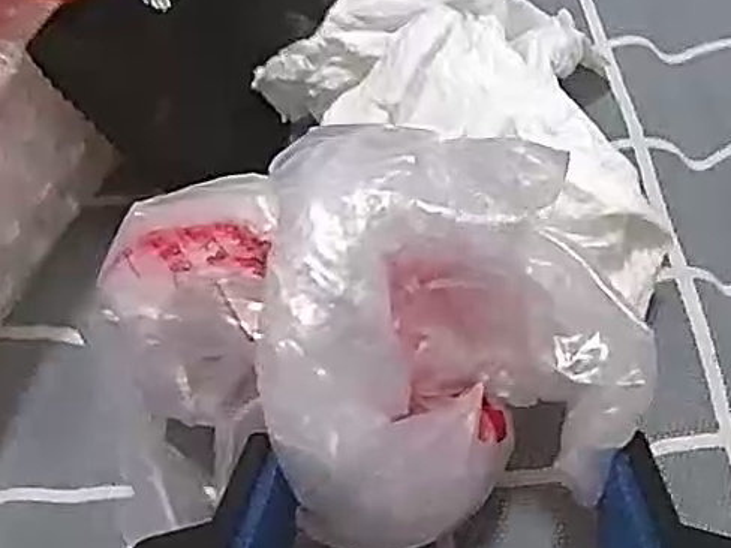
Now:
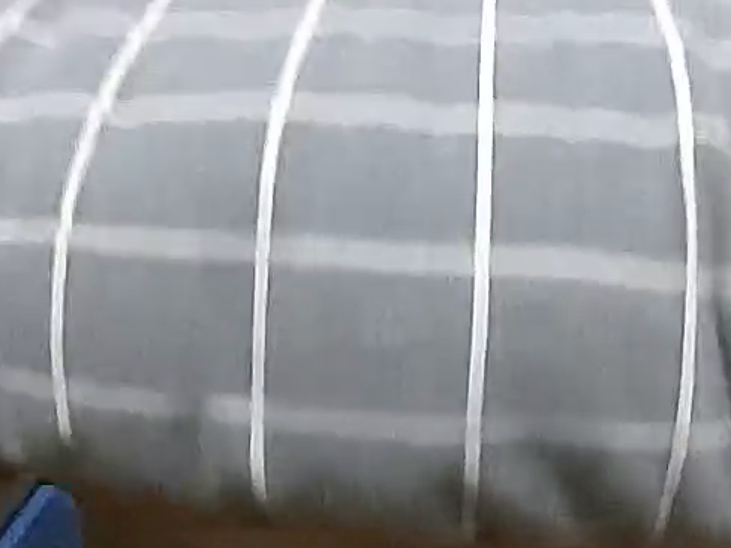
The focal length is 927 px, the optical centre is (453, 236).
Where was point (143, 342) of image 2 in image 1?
out of view
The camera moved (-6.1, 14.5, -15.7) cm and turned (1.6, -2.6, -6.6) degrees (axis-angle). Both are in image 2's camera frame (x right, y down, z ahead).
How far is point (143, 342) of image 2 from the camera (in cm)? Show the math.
In image 1: out of view, so can't triangulate
Depth by eye ≈ 20.4 cm
